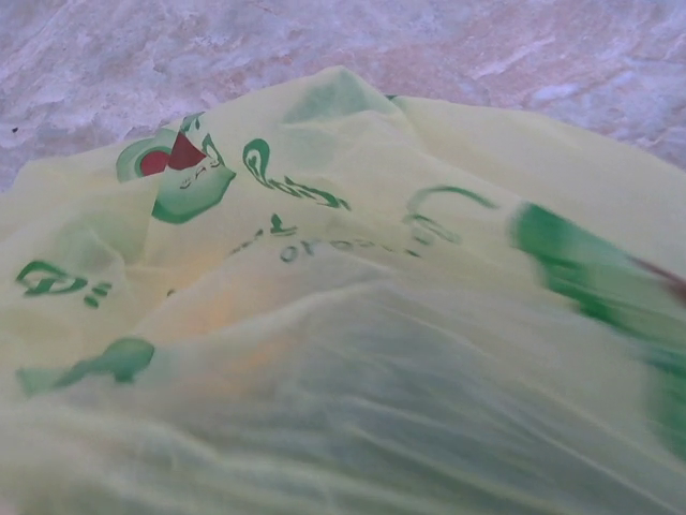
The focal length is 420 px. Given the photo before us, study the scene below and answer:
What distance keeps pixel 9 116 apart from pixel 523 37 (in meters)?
0.409

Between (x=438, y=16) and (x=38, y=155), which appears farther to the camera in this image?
(x=438, y=16)

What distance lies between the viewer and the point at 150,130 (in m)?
0.313

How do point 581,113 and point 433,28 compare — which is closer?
point 581,113

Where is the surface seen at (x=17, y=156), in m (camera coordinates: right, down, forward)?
(-0.246, -0.076, 0.310)

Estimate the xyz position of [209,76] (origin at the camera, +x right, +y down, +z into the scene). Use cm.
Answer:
(-10.9, -14.3, 32.9)

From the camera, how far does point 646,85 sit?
30.5cm

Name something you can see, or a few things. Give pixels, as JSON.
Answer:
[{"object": "bag", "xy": [354, 268]}, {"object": "orange glow", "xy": [209, 322]}]

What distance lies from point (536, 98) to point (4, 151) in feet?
1.306

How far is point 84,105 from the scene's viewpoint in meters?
0.325

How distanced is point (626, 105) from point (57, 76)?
44.1 centimetres

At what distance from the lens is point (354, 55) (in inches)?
12.97

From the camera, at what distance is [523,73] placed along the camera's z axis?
0.314 m

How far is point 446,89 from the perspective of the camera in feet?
1.025

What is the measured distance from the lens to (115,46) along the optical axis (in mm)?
347

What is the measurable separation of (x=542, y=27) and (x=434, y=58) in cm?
9.3

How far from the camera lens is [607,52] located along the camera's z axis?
319 millimetres
